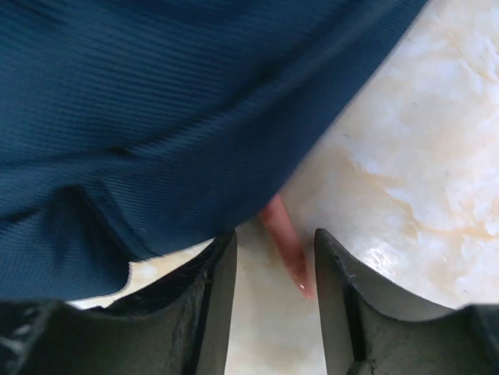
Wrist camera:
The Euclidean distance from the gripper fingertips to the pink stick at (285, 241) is 6mm.
